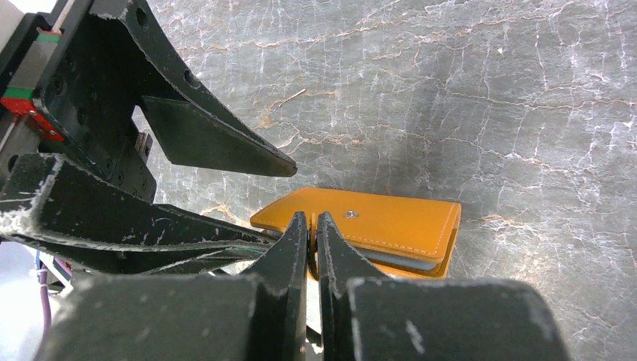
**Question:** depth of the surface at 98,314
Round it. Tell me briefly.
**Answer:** About 3 centimeters.

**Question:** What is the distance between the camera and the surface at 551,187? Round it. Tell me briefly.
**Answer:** Somewhere near 18 centimeters.

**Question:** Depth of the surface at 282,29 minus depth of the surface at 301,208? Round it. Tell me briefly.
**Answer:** Just about 9 centimeters.

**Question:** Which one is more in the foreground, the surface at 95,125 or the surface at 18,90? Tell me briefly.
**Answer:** The surface at 18,90 is closer to the camera.

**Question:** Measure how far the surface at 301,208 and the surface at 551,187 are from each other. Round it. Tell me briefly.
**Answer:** ~14 centimeters

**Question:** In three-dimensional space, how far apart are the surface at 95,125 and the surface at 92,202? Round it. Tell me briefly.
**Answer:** I get 4 centimeters.

